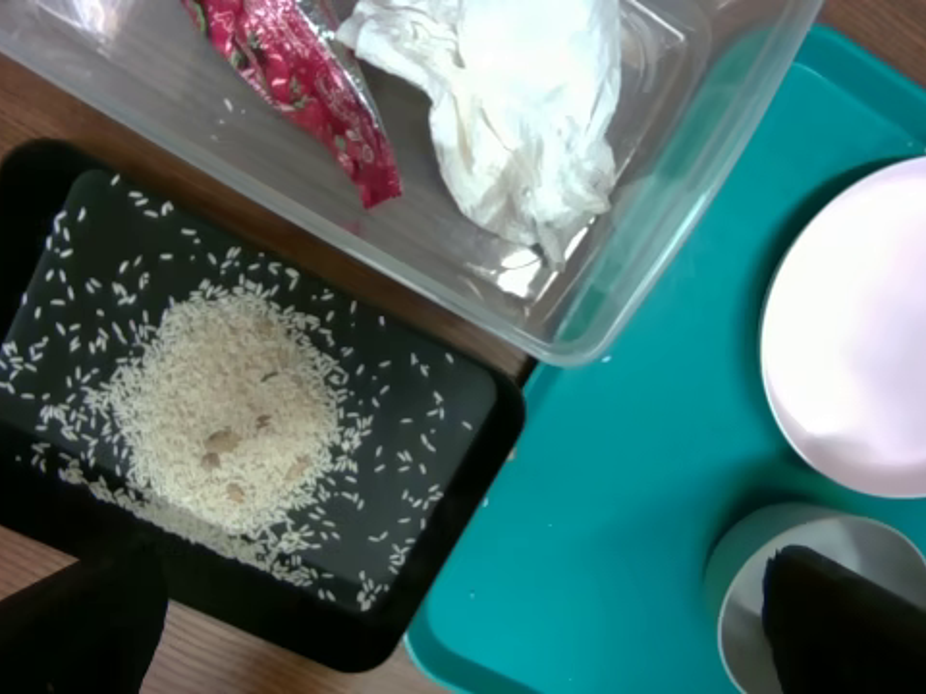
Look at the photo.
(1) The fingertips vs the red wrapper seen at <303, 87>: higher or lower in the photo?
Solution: Lower
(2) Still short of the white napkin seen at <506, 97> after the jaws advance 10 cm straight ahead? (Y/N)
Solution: Y
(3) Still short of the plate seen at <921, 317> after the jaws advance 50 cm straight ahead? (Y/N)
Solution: N
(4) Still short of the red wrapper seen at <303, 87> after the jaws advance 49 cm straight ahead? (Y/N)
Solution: N
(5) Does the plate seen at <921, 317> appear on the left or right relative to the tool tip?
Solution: Right
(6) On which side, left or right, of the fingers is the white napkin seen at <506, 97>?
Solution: Right
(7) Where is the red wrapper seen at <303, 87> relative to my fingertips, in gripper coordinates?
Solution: Left 7.6 cm / up 5.4 cm / forward 23.9 cm
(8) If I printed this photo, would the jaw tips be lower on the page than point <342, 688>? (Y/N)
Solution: N
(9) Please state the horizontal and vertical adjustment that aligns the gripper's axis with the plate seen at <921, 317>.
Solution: Right 25.7 cm / down 6.6 cm
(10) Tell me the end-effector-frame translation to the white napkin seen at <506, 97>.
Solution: Right 1.7 cm / up 5.0 cm / forward 23.7 cm
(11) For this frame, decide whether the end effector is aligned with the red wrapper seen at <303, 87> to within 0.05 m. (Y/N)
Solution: N
